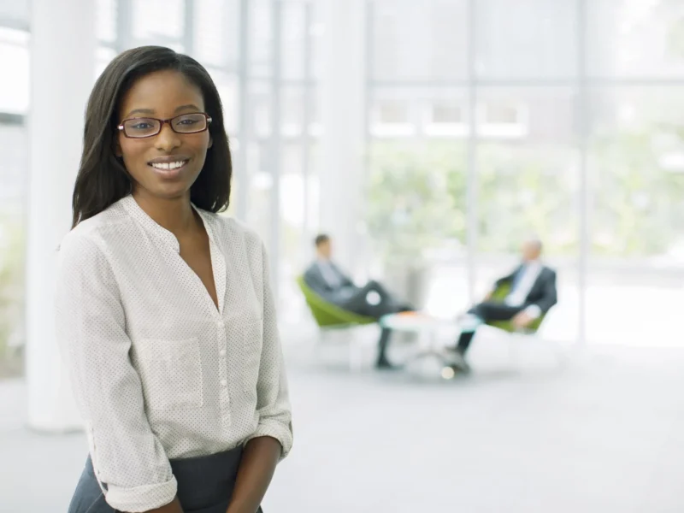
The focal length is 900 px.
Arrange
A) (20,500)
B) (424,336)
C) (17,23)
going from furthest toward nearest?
(424,336) → (17,23) → (20,500)

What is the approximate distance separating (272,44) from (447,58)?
2.34 metres

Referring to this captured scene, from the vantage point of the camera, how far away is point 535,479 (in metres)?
5.28

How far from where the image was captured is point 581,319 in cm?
1165

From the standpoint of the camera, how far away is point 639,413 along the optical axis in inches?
284

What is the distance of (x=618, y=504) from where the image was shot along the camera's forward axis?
4816 millimetres

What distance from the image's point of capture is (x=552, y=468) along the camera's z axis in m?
5.52

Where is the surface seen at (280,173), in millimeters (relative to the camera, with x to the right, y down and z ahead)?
(-817, -1099, 11914)

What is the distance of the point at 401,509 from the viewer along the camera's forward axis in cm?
472

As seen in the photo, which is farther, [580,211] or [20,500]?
[580,211]

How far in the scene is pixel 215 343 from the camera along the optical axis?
1.44m

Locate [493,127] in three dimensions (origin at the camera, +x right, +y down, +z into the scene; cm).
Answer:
(200, -170, 1194)

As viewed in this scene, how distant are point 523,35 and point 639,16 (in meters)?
1.43

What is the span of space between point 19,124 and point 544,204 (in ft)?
22.3

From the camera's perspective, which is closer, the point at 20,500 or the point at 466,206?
the point at 20,500

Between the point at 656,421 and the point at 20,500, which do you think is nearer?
the point at 20,500

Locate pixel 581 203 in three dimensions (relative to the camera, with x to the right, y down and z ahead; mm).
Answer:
(3091, -678, 11648)

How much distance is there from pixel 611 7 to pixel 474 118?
2173mm

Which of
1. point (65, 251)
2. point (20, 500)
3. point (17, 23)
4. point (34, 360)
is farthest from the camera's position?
point (17, 23)

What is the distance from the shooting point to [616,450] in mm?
6023

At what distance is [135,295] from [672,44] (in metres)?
11.0

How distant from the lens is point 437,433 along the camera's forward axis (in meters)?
6.48

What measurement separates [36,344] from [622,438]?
413 cm
